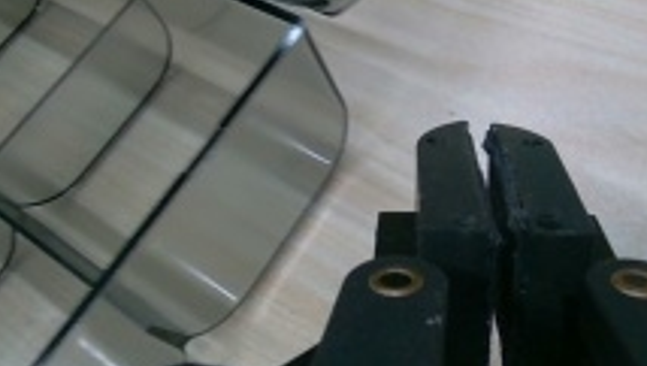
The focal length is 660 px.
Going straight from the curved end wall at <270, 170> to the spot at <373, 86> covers forty-five millimetres.
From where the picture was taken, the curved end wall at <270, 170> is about one hundred thirty-five millimetres away.
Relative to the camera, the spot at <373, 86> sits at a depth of one hundred sixty-seven millimetres.
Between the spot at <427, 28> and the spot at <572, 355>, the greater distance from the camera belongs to the spot at <427, 28>.
